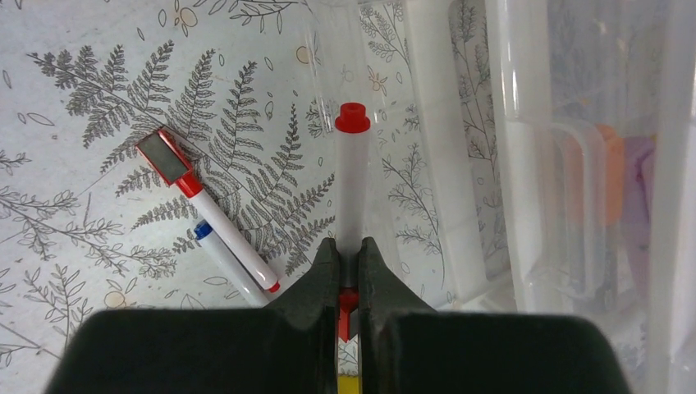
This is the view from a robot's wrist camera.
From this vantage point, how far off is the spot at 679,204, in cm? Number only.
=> 11
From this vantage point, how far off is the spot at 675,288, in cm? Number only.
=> 11
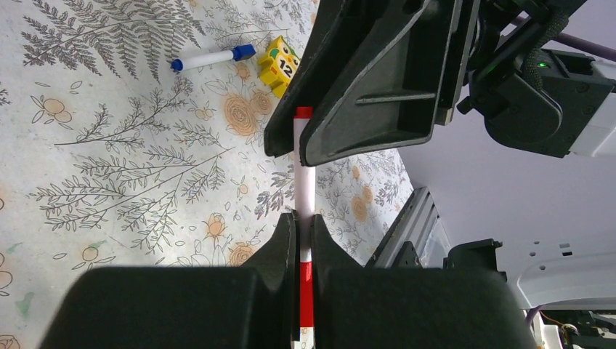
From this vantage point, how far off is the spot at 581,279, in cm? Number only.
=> 31
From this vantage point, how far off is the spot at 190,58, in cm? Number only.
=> 28
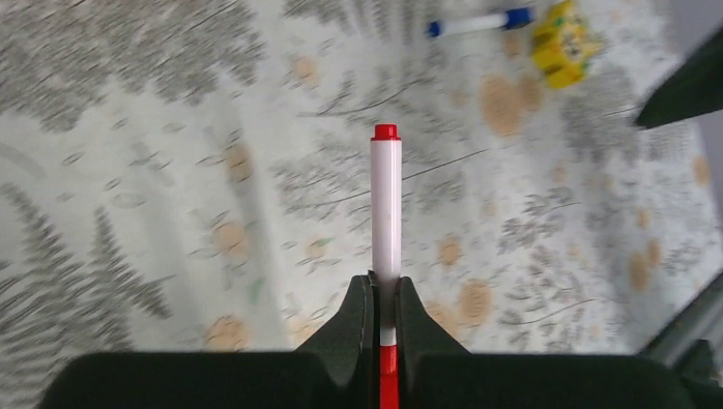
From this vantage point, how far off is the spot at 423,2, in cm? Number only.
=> 29
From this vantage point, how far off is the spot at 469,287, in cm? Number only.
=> 27
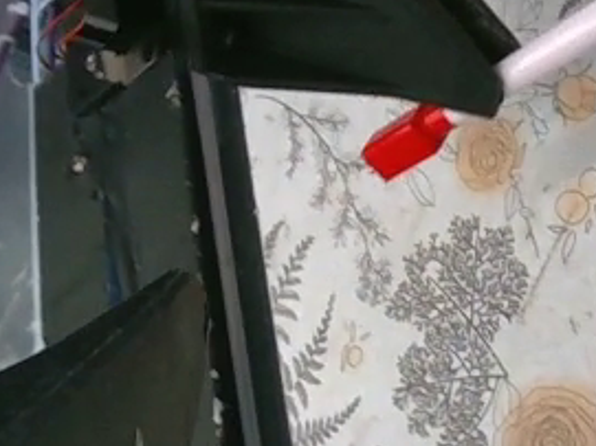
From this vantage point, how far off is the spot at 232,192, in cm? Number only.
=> 44
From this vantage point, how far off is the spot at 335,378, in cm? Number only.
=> 36
